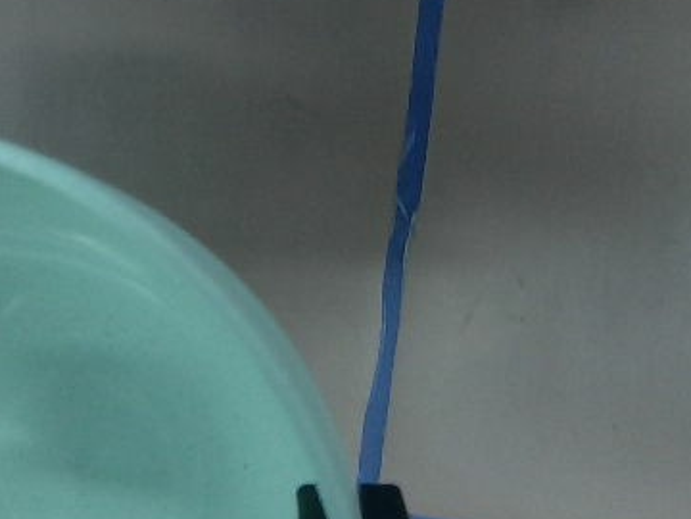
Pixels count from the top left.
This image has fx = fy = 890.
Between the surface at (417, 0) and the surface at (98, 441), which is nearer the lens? the surface at (98, 441)
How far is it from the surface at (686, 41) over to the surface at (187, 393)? 10.3 inches
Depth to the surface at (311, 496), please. 6.1 inches
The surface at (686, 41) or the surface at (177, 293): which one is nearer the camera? the surface at (177, 293)
